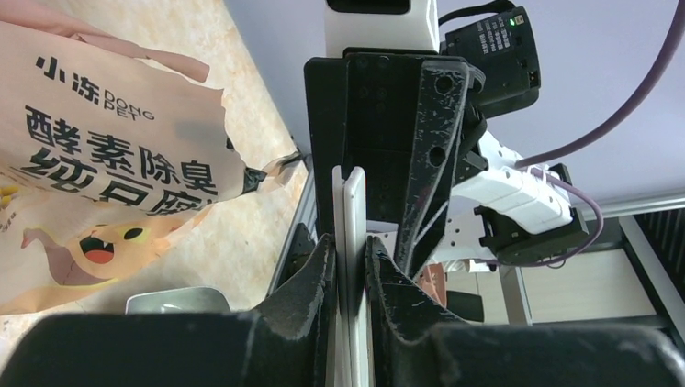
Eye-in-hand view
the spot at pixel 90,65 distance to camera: 20.8 cm
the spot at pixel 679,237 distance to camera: 370.8 cm
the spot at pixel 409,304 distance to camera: 8.4 cm
